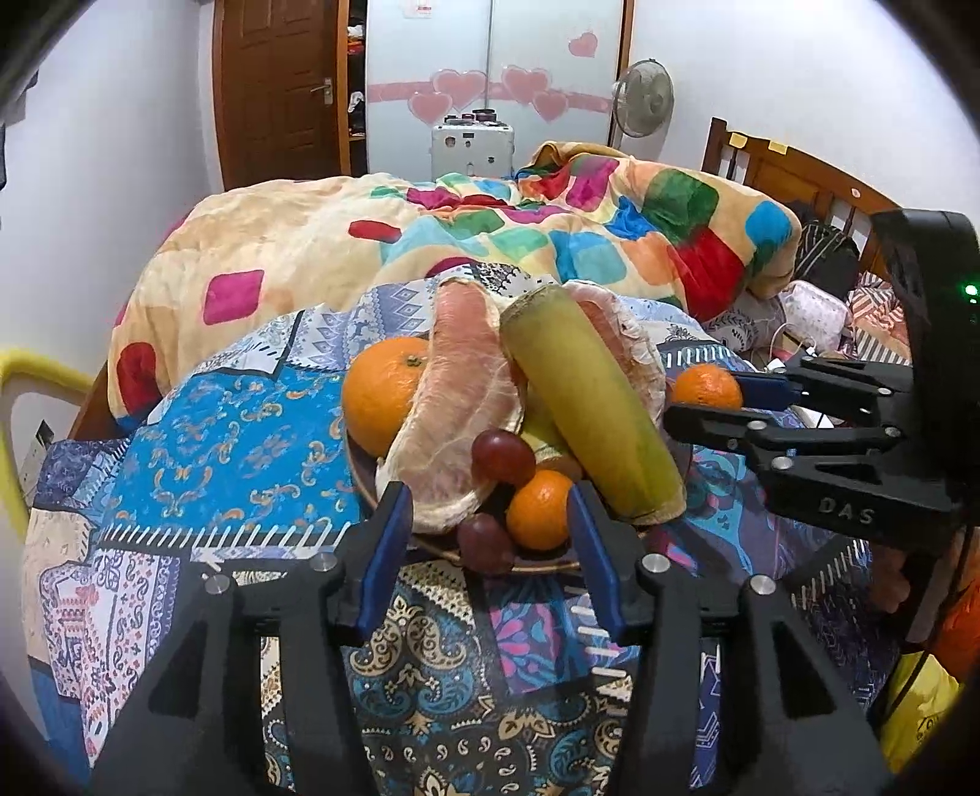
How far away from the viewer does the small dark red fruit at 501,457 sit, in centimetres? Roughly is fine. Looks like 14cm.
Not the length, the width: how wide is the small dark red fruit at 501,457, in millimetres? Something like 26mm.
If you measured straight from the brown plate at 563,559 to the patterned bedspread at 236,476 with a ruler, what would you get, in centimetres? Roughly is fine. roughly 18cm
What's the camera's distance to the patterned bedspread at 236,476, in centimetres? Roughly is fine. It's 18cm away.
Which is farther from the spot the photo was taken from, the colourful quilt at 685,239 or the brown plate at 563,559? The colourful quilt, by depth.
